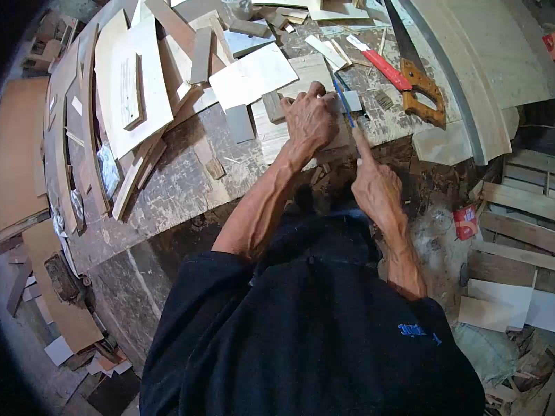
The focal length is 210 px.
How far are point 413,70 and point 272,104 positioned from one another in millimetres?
333

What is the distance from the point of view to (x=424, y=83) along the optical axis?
1.091 feet

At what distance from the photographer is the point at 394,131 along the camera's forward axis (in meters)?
0.39

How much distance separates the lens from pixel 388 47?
13.69 inches

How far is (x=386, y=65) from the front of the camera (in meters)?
0.34

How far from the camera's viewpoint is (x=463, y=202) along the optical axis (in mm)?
1145

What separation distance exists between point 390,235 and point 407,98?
0.31m

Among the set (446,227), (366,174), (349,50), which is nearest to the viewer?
(366,174)

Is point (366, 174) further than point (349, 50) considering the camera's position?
No

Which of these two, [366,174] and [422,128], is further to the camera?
[422,128]

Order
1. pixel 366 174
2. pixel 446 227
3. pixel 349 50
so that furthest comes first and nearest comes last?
pixel 446 227 > pixel 349 50 > pixel 366 174

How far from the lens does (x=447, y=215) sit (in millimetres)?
1198

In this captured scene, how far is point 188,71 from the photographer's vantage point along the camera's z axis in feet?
1.32

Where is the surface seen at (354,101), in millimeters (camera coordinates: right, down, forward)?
(150, -215, 370)

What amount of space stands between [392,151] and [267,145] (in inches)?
43.76

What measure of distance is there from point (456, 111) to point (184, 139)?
0.68 meters

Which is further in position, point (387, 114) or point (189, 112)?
point (189, 112)

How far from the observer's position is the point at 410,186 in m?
1.22

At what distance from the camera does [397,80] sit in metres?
0.34

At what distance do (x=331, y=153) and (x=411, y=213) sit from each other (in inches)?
46.02

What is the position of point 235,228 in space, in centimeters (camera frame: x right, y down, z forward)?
(-5.9, 2.8, 29.5)

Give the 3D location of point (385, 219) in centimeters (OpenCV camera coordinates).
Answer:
(15.7, 1.7, 28.4)

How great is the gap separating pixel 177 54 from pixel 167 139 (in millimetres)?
237
